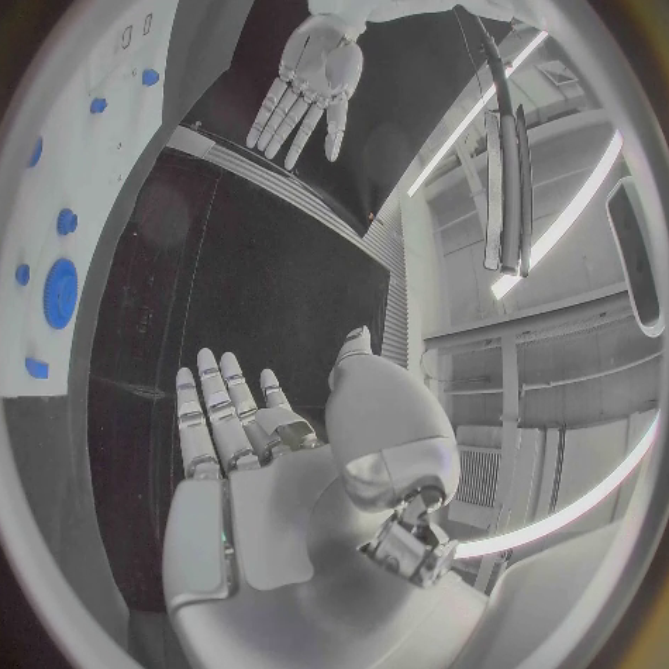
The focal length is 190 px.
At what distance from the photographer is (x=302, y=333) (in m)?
0.87

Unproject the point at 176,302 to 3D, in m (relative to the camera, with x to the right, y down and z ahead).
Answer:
(-0.593, -0.099, 0.567)

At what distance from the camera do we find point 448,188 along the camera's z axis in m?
2.47

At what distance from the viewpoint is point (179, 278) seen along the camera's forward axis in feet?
1.88

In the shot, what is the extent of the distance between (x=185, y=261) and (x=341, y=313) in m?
0.77

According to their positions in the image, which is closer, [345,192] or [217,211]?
[217,211]

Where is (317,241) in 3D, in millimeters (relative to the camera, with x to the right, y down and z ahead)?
(-88, -397, 971)

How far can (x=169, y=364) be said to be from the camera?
53.9cm

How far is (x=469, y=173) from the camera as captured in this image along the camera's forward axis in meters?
1.89

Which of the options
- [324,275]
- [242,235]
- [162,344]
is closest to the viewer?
[162,344]

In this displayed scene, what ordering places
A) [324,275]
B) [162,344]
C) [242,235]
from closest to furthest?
[162,344]
[242,235]
[324,275]

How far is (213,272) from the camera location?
0.65m

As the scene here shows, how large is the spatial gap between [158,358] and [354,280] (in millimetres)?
1017

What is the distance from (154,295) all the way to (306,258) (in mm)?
693

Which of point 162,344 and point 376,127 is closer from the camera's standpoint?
point 162,344

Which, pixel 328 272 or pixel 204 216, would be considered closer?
pixel 204 216

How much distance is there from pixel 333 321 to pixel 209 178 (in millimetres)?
827

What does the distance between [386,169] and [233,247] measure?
3.132 feet

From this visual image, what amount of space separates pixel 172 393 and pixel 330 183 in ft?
3.75

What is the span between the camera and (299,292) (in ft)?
2.90

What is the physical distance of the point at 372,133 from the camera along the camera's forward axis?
31.92 inches

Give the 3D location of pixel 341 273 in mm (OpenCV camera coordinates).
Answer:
(40, -273, 1056)

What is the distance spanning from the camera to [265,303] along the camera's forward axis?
776 millimetres
